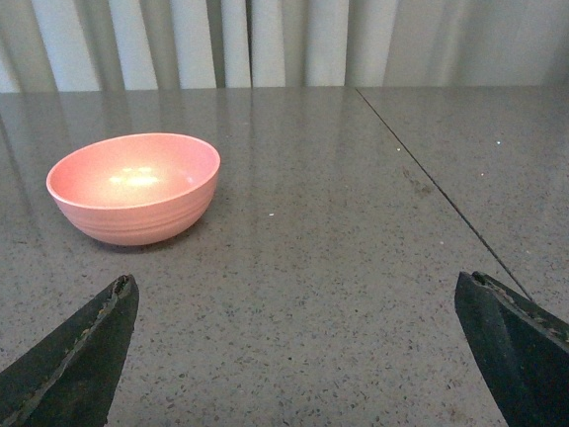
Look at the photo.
With respect to the gripper tips, the lateral displacement of the bowl at x=134, y=187 is 12.3 cm to the left.
Counting only the direction the gripper points, the bowl at x=134, y=187 is ahead of the jaw tips by 25.5 cm.
